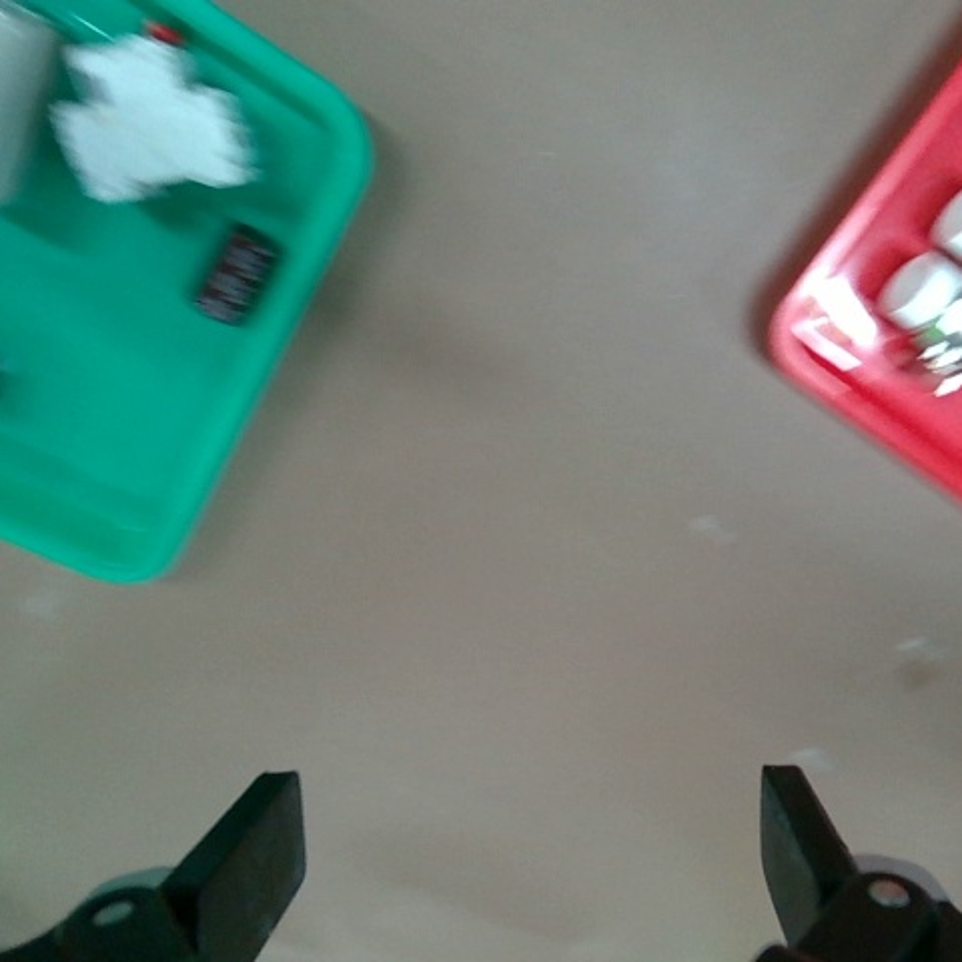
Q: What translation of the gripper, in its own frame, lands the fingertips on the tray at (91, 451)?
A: Left: 298 millimetres, up: 58 millimetres, forward: 322 millimetres.
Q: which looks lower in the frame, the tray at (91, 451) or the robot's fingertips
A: The robot's fingertips.
